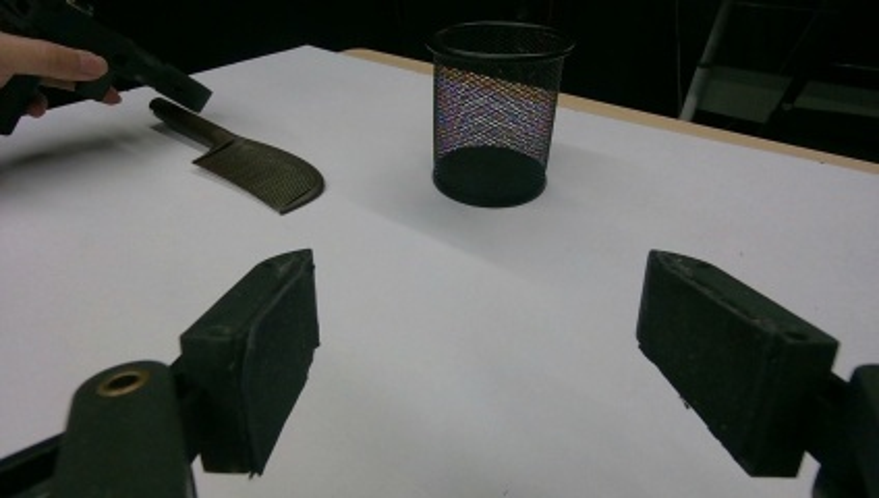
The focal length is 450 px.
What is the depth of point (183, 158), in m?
0.35
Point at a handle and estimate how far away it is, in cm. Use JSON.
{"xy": [187, 123], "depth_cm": 37.3}
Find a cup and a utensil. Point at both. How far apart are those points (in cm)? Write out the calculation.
Cup: pixel (498, 59), depth ≈ 24.0 cm
Utensil: pixel (272, 173), depth ≈ 32.6 cm
Offset in the image plane ≈ 15.9 cm
Depth offset = 32.6 - 24.0 = 8.6 cm
Total distance = √(offset in the image plane² + depth offset²) = √(15.9² + 8.6²) = 18.1 cm
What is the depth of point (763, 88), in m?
1.40
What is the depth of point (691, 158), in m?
0.36
